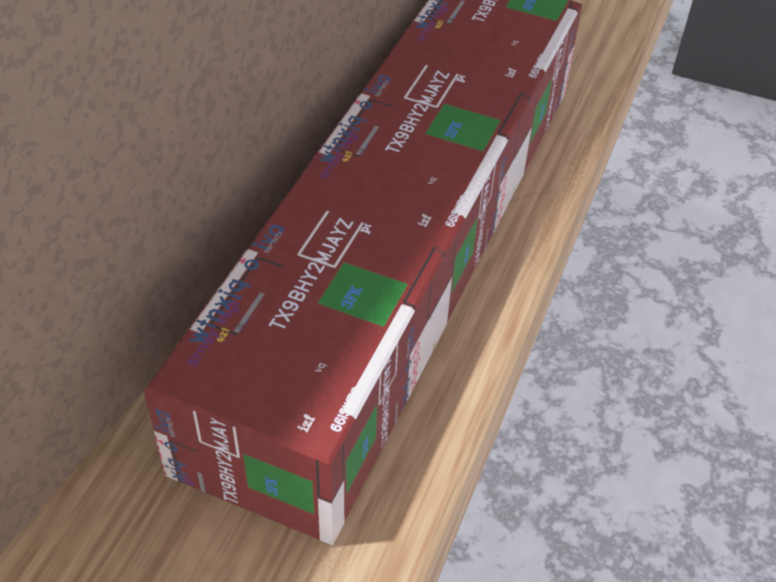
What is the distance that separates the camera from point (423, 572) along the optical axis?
0.773 ft

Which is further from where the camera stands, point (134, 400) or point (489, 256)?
point (489, 256)

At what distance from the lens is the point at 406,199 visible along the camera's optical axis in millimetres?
261

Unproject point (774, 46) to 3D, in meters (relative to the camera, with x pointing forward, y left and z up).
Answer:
(1.532, -0.573, 0.363)

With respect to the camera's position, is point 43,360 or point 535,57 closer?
point 43,360

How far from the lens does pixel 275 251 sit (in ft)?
0.81

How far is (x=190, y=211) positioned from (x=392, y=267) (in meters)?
0.05

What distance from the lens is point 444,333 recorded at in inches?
11.03

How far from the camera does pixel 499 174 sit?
282 millimetres

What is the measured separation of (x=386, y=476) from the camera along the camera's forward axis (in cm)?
25.1

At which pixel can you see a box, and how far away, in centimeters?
(362, 267), 24.6 centimeters

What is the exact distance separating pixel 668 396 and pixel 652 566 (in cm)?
22.4

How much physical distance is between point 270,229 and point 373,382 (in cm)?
5.2

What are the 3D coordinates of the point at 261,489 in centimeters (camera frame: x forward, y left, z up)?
(23.2, 2.9, -4.5)

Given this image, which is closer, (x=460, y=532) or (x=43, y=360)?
(x=43, y=360)

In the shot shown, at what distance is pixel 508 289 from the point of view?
0.956 ft

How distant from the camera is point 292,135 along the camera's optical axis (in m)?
0.28

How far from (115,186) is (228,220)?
5.4cm
